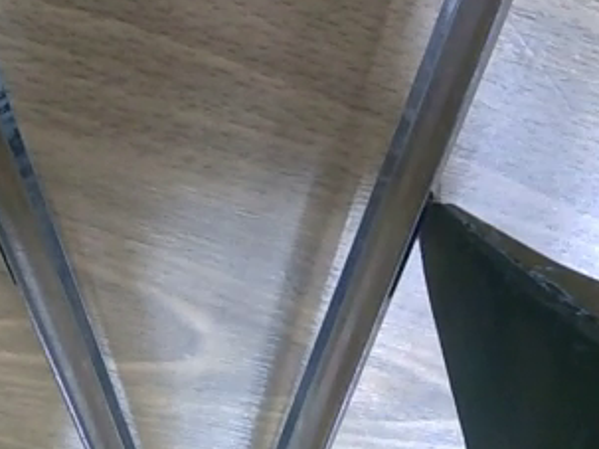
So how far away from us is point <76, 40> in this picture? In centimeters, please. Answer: roughly 13.1 cm
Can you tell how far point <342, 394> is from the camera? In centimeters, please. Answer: roughly 17.9 cm
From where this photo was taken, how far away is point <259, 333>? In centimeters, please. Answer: roughly 16.9 cm
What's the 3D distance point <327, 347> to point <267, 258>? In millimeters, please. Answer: roughly 27 mm
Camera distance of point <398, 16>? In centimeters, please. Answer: roughly 13.5 cm
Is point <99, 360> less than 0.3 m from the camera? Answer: yes
